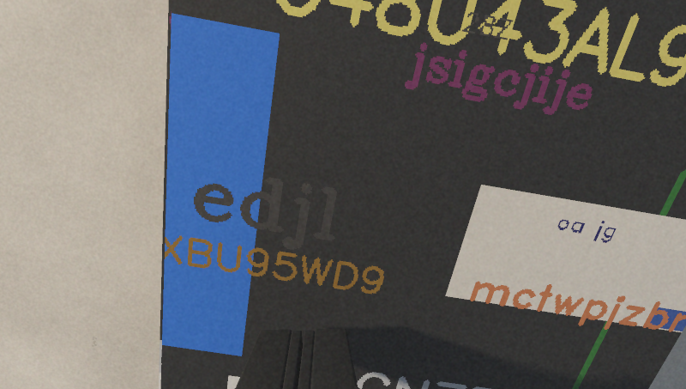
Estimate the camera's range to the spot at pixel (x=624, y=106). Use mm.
90 mm.
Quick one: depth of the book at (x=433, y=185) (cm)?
9.6 cm.
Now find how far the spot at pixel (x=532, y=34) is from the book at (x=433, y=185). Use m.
0.037 m.
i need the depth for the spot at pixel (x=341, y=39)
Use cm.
8.5 cm.
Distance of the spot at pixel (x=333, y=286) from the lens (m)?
0.106 m.
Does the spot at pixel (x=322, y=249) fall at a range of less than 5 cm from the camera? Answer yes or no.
No.
